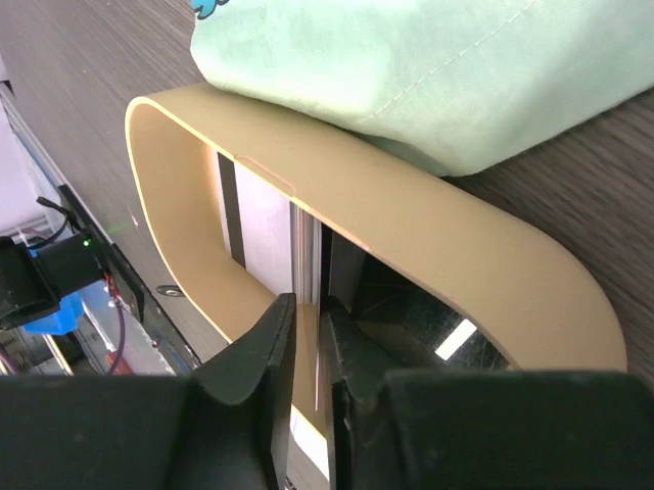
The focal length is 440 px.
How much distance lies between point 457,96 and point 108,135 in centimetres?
31.2

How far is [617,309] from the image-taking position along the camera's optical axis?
10.8 cm

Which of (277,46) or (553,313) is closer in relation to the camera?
(553,313)

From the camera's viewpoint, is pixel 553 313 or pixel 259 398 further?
pixel 553 313

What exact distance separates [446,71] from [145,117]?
0.116m

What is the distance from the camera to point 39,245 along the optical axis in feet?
1.703

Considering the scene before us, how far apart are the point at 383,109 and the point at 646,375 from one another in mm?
92

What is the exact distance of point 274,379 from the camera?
0.082 meters

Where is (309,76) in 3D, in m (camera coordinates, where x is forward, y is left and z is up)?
(0.123, 0.005, 0.047)

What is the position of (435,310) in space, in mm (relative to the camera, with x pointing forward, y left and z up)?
(142, -35, -21)

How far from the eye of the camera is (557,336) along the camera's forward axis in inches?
3.25

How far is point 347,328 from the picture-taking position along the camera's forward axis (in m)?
0.108

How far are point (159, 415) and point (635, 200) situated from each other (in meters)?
0.102

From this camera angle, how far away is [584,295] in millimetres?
91

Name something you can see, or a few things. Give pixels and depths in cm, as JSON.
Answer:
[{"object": "tray", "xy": [396, 214], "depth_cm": 9.9}]

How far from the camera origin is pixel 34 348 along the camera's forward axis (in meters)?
3.719

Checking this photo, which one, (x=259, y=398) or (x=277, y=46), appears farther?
(x=277, y=46)

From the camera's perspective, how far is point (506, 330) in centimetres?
7.9
